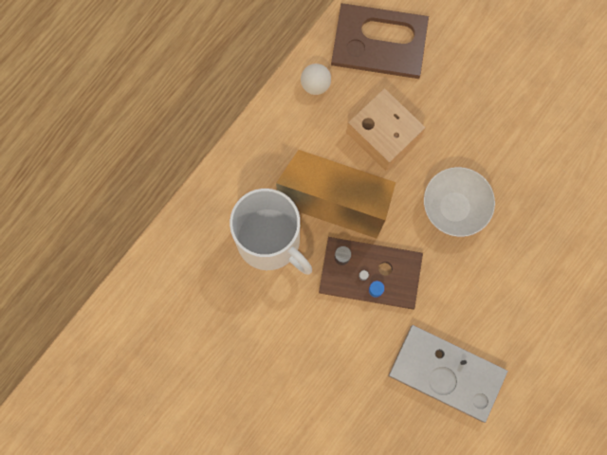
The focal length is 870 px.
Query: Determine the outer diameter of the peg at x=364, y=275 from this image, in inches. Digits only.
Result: 0.5
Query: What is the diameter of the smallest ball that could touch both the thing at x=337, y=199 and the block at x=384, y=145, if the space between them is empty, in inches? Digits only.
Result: 0.4
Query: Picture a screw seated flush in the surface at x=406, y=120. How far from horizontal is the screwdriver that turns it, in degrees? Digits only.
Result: 90
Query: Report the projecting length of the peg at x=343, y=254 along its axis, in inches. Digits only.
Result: 1.1
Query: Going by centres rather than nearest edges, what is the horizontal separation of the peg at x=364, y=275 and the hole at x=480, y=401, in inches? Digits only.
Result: 8.7
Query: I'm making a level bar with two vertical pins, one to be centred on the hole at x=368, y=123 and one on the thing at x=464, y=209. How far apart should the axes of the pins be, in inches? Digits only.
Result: 6.3
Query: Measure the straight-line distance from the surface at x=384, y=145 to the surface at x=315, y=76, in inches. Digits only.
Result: 5.4
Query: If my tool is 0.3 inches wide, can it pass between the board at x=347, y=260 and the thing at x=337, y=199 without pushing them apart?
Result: Yes
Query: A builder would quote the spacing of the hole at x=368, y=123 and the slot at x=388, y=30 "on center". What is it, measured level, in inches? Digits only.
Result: 6.0
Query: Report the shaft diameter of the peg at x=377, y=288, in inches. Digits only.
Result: 0.7
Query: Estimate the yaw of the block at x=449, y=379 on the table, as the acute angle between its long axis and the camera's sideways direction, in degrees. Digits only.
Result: 26
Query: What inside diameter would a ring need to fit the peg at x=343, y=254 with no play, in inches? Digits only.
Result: 0.8
